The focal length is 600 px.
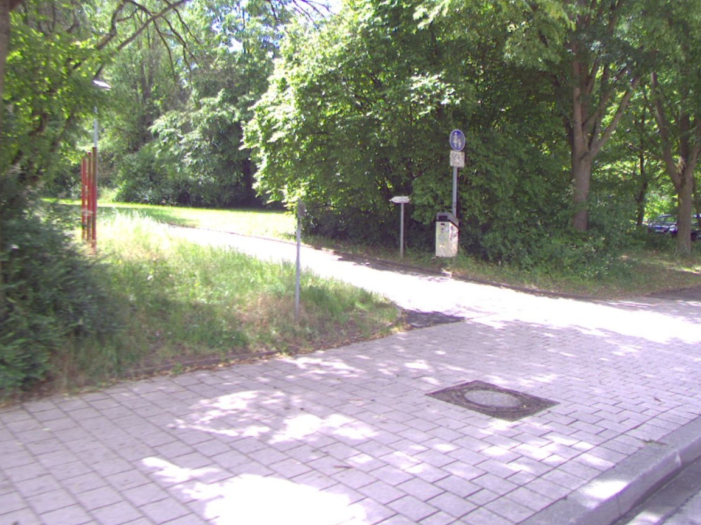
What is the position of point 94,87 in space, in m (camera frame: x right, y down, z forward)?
(-2.80, -1.85, 6.26)

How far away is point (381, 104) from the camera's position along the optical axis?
1292 centimetres

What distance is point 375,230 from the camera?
16.4m

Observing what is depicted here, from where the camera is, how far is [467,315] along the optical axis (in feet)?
28.2

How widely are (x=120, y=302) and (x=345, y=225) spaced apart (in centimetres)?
1189

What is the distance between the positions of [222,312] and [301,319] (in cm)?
92

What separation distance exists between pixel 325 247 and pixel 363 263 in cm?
250

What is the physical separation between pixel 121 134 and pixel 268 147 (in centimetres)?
3533

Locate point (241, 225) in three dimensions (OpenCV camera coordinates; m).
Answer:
(-3.42, -1.13, 18.71)

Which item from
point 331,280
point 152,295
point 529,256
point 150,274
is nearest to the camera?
point 152,295

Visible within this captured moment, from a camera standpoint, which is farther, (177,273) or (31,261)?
(177,273)

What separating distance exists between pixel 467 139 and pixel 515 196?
1784 mm

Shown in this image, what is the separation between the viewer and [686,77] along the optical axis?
17.6 meters

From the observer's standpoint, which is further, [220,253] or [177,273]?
[220,253]

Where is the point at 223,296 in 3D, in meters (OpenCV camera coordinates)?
(-1.43, 0.37, 6.67)

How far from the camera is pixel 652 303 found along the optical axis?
11058mm

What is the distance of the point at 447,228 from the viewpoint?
1229 cm

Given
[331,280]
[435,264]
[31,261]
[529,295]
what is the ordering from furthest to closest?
[435,264] > [529,295] > [331,280] > [31,261]

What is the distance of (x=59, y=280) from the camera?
4955 millimetres

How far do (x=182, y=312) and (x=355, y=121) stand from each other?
7.81 metres

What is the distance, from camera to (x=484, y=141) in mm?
13023

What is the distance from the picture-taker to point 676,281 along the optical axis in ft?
49.7

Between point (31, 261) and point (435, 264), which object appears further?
point (435, 264)
